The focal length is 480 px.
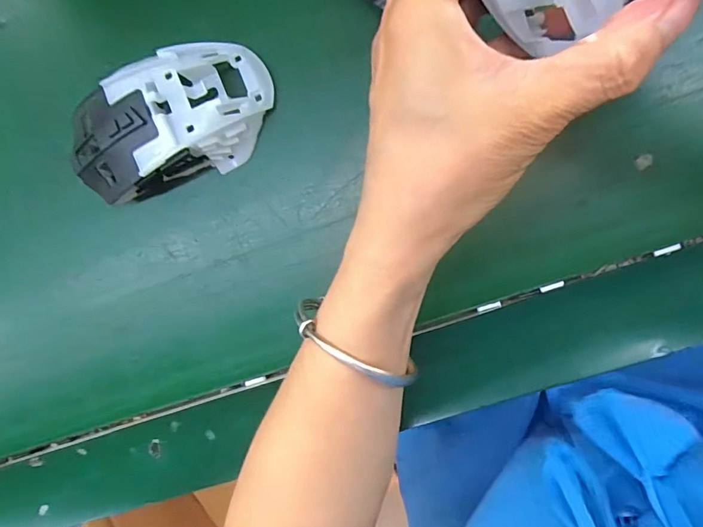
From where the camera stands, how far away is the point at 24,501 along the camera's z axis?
0.990 feet

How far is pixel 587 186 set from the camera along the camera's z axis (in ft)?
0.840

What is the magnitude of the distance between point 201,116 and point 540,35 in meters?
0.158

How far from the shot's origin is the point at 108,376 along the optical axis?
301 millimetres

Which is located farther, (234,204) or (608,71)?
(234,204)

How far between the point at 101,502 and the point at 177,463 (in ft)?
0.180

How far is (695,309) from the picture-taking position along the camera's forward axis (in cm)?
24.4

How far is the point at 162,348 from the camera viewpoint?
0.289 metres

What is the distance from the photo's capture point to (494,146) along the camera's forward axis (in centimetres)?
14.9

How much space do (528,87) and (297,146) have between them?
14.6cm

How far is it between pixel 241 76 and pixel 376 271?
145 mm

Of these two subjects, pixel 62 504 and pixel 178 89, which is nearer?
pixel 178 89

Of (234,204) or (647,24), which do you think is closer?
(647,24)

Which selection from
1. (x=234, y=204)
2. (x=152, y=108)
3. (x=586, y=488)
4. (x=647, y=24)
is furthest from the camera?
(x=234, y=204)

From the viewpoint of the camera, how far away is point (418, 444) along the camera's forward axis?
0.400 m

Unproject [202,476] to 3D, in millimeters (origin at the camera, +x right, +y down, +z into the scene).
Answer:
(-89, 128, 288)

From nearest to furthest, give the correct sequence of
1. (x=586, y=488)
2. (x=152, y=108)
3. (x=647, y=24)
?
(x=647, y=24)
(x=586, y=488)
(x=152, y=108)

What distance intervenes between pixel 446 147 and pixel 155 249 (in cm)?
19.5

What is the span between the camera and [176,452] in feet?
0.947

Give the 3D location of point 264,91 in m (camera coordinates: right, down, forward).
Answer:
(-0.047, -0.093, 0.258)

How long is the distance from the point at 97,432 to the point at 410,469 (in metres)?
0.248

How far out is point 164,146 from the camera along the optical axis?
9.43 inches

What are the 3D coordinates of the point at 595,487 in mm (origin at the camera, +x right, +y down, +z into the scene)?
(104, 96, 205)
